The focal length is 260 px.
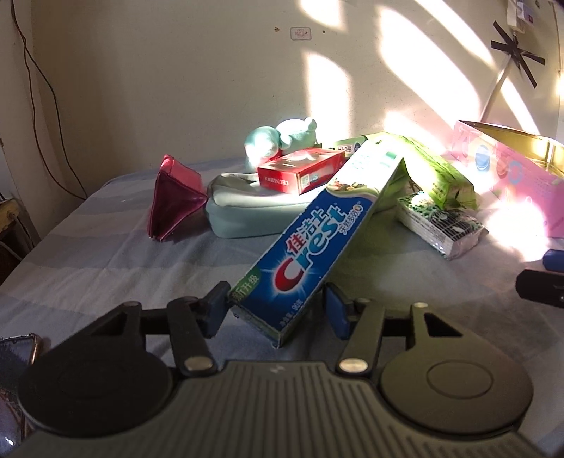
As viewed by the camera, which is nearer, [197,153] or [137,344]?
[137,344]

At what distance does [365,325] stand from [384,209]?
196 millimetres

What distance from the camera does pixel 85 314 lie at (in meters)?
0.173

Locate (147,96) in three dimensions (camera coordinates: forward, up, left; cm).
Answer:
(40.1, 24.1, 23.6)

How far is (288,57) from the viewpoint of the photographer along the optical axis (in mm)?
374

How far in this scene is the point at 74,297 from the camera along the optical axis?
190 millimetres

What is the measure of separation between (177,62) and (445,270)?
48.6 cm

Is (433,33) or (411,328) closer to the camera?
(411,328)

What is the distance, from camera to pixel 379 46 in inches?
13.85

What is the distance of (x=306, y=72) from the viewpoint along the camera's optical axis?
38.8 cm

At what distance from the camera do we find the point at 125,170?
479 mm

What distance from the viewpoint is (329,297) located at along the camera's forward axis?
5.07 inches

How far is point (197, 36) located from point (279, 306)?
444 millimetres

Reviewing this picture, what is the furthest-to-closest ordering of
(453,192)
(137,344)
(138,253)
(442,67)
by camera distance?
(442,67) → (138,253) → (453,192) → (137,344)

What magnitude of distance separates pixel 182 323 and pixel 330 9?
47.8 cm

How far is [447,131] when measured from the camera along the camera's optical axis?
1.411 feet

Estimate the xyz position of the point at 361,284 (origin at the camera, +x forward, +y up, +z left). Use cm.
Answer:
(18.0, -4.2, -6.2)
